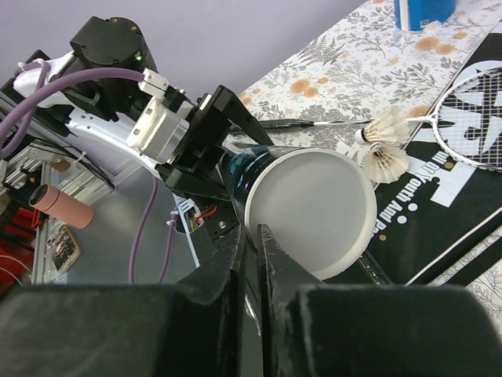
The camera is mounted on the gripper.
Question: Grasp planning: width of the white feather shuttlecock located at (386, 161)? Reply in plain English.
Answer: Looks like 2.9 inches.

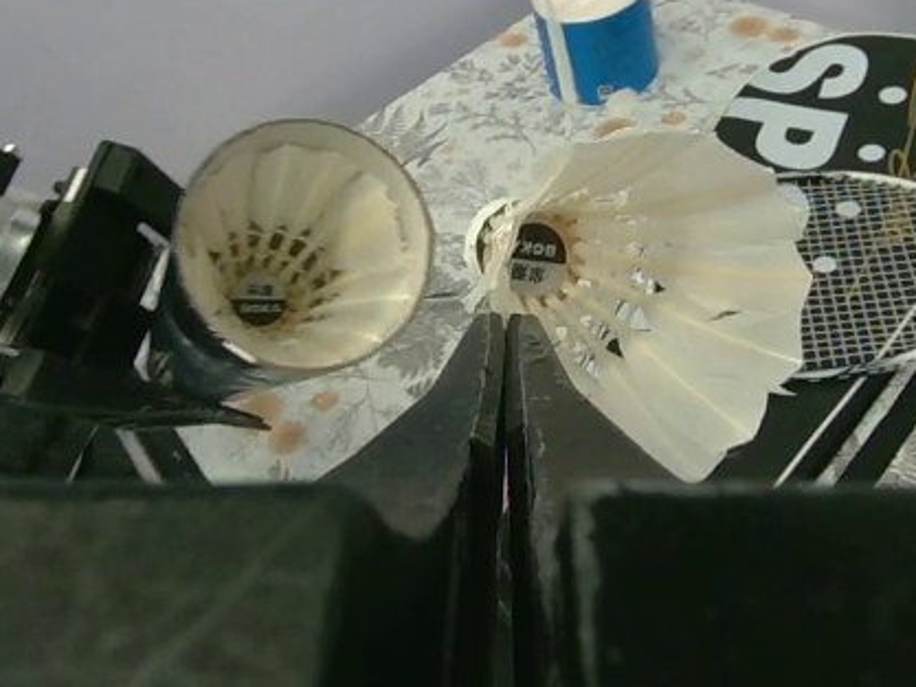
Question: Grasp planning: width of the white shuttlecock located at (306, 238)? Reply in plain English.
Answer: Looks like 2.5 inches.

